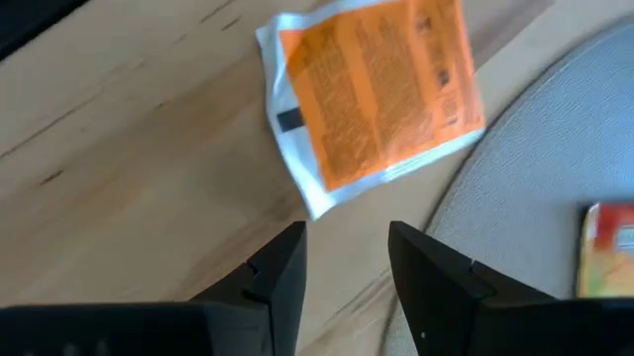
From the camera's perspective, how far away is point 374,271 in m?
0.124

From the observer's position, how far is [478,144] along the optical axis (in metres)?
0.131

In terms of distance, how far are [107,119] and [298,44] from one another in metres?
0.063

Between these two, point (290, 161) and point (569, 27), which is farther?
point (569, 27)

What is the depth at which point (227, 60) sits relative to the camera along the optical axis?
0.102 metres

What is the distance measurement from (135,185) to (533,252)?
0.163 m

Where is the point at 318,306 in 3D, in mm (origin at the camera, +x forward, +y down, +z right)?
(120, 47, -2)

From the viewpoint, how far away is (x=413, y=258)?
84 millimetres

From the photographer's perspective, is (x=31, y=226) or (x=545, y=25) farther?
(x=545, y=25)

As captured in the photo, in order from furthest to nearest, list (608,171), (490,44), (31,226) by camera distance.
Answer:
1. (608,171)
2. (490,44)
3. (31,226)

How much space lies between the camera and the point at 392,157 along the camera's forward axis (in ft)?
0.391

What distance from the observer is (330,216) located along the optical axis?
117 millimetres

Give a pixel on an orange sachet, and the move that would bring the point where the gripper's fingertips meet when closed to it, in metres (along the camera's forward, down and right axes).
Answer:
[375,91], offset (0.004, -0.049, 0.008)

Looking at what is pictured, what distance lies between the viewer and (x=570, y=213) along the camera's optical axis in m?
0.147

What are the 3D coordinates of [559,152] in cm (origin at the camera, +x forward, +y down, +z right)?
(14.2, -1.2, 10.5)

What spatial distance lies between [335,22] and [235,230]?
78 mm

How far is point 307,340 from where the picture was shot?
0.394 feet

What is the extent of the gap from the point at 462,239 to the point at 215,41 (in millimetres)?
119
